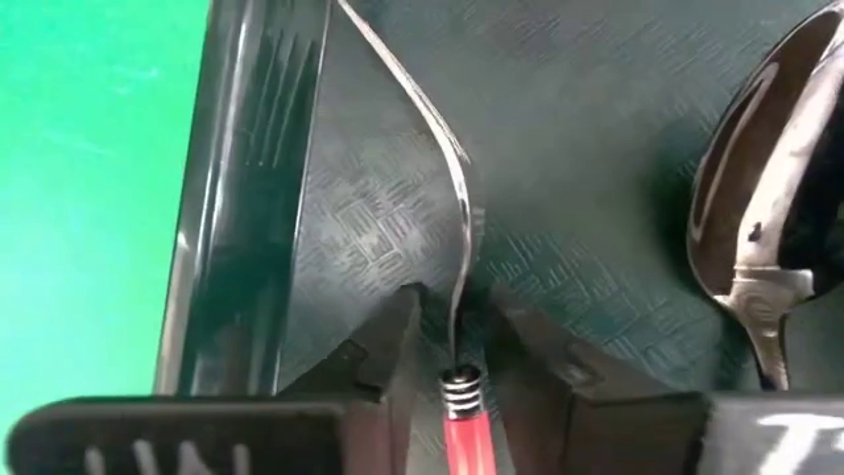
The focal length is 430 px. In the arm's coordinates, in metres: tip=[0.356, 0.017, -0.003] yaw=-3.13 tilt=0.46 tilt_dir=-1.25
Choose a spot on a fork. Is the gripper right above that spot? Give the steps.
Fork: at (463, 412)
Where the gripper would land: (462, 307)
Offset right in the picture ≈ 0.001 m
Offset up in the picture ≈ -0.025 m
Picture right, in the arm's axes = (cos(yaw), sin(yaw)) = (cos(-3.13), sin(-3.13)) = (-1.000, -0.012)
Picture up, in the arm's axes = (-sin(yaw), cos(yaw)) = (0.012, -1.000)
Move = offset right * picture right + offset up * picture up = 0.001 * (-1.000, -0.012) + (-0.025) * (0.012, -1.000) = (-0.001, 0.025) m
New position = tip + move = (0.356, 0.017) + (-0.001, 0.025) = (0.355, 0.042) m
Distance to move = sqrt((-0.001)^2 + 0.025^2) = 0.025 m
Lined up (within 0.02 m)? 0.025 >= 0.02, so no
